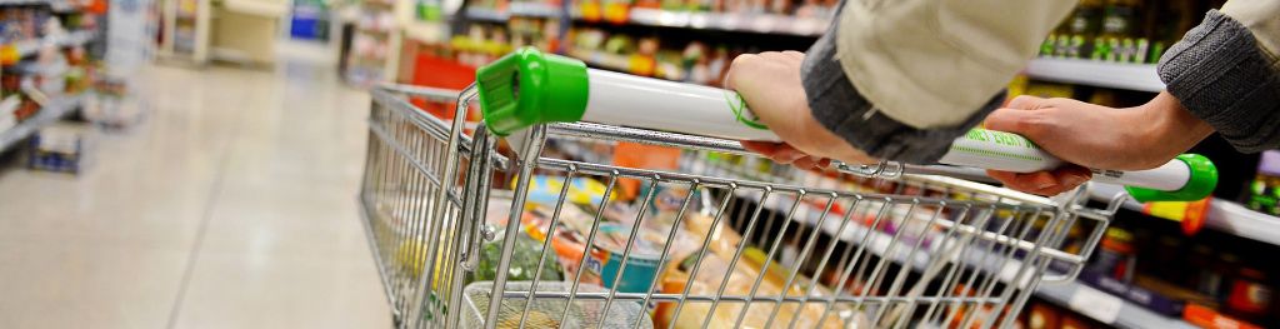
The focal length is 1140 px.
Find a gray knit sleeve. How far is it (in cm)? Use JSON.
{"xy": [864, 115], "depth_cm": 71.7}
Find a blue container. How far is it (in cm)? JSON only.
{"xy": [614, 264], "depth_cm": 120.4}
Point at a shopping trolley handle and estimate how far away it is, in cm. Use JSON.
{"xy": [728, 119], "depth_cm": 81.3}
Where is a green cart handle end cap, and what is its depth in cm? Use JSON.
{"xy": [531, 90], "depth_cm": 74.0}
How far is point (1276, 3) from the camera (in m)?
0.91
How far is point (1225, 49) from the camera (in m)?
0.93
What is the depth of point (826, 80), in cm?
72.6
